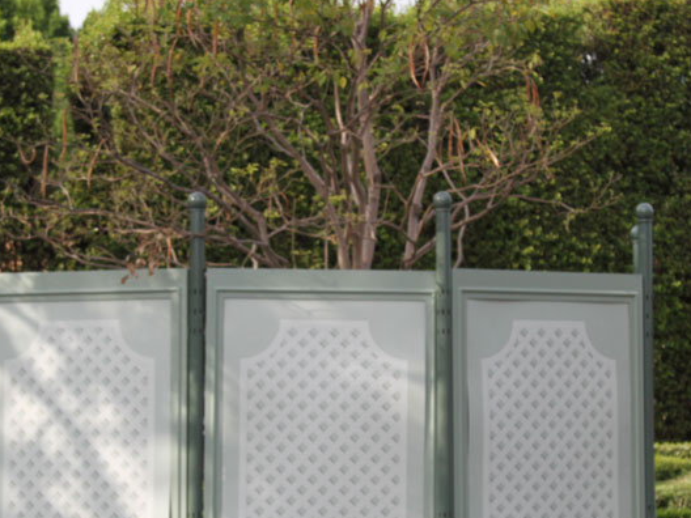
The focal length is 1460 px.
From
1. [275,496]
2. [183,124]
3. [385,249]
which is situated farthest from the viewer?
[385,249]

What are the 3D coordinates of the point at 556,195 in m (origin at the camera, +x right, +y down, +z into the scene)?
(2.04, -0.61, 14.10)

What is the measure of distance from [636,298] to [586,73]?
957cm

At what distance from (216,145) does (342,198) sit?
112 cm

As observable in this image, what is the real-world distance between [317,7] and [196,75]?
7.61 ft

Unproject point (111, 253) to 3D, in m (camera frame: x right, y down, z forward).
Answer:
(-2.26, -0.06, 14.13)

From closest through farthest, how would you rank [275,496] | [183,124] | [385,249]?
[275,496], [183,124], [385,249]

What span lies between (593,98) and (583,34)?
926 millimetres

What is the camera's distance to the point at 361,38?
39.7 ft

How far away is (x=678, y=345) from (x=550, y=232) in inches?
78.6

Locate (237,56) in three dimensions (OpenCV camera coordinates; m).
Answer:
(-0.90, -1.68, 12.18)

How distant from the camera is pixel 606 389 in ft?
24.5

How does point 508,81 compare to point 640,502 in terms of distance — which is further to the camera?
point 508,81

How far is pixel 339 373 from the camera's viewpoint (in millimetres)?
7109

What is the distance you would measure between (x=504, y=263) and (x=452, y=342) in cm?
827

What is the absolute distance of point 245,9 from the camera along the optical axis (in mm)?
12040

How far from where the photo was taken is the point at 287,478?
704 centimetres

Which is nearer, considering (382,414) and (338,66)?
(382,414)

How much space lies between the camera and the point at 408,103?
1483 centimetres

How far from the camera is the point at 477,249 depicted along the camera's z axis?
1529cm

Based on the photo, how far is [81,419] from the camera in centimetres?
718

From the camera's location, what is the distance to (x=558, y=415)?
7.33 metres

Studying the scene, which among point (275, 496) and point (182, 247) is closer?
point (275, 496)
